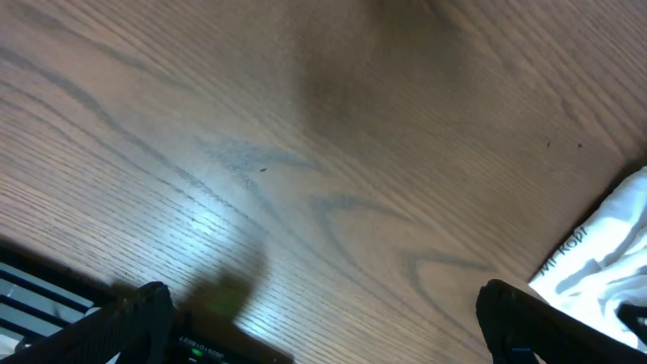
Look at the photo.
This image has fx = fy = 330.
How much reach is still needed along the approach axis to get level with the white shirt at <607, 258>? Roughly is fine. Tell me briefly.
Roughly 21 cm.

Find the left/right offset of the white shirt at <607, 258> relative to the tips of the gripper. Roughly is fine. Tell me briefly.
About 31 cm to the right.

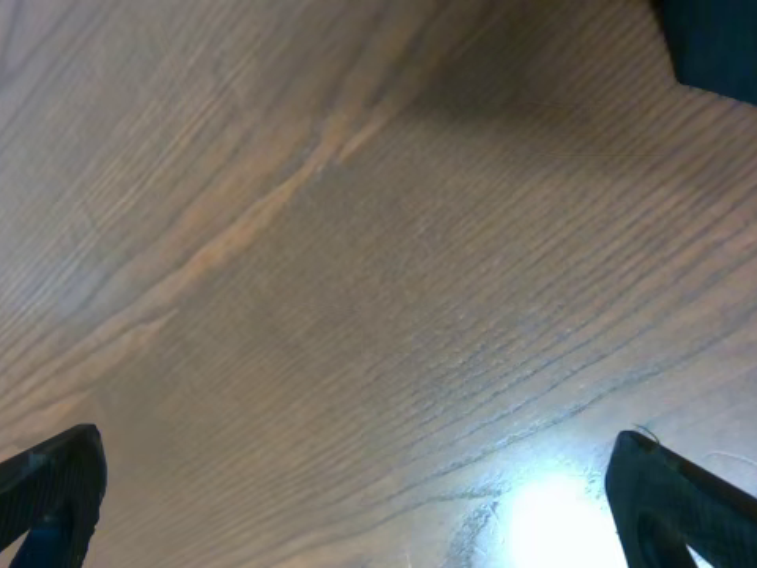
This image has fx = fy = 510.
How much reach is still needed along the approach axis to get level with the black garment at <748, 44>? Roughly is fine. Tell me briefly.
Roughly 13 cm.

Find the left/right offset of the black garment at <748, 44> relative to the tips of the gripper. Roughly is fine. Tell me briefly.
About 14 cm to the right.

